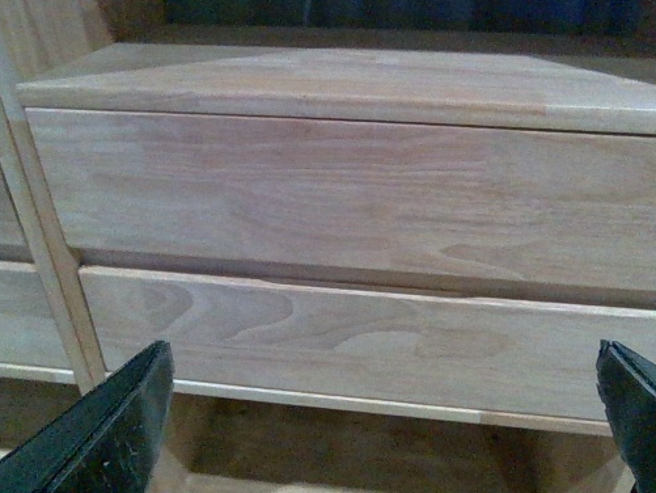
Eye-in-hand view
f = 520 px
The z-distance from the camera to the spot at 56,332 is 578 mm.
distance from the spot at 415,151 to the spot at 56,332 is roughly 441 mm
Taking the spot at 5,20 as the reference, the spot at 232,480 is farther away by 528 mm.
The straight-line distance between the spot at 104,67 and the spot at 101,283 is 208 mm.
